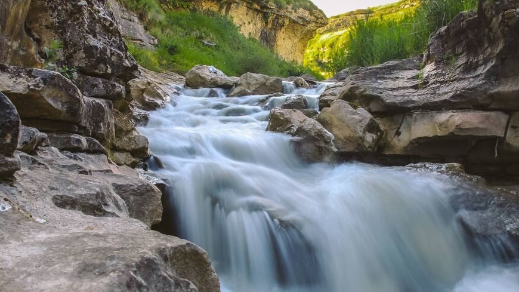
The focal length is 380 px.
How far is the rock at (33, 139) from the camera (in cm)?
228.5
